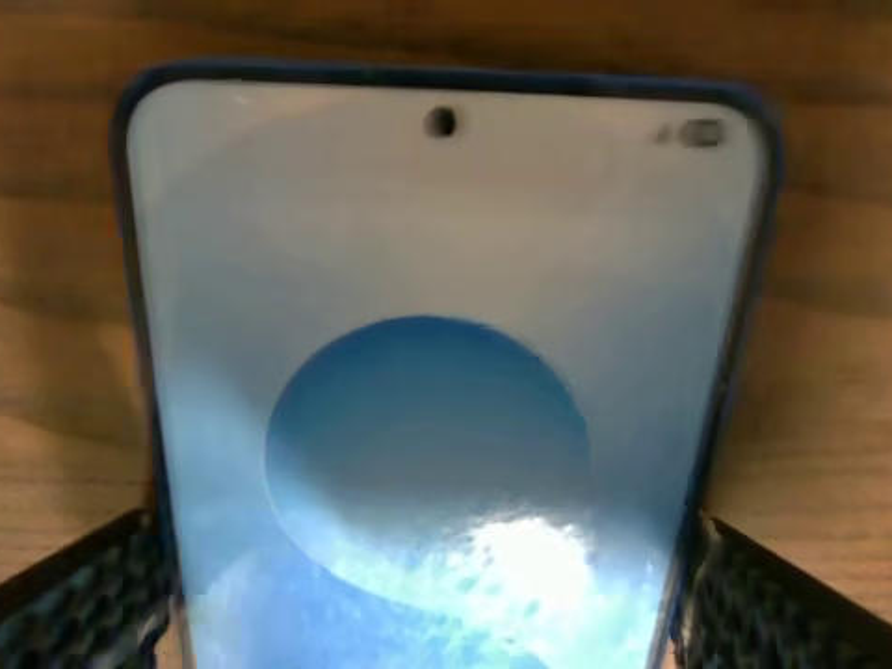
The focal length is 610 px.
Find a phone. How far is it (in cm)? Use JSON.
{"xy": [446, 249], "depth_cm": 7.3}
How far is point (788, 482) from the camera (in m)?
0.091
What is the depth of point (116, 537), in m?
0.085
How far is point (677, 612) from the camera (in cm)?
9.3
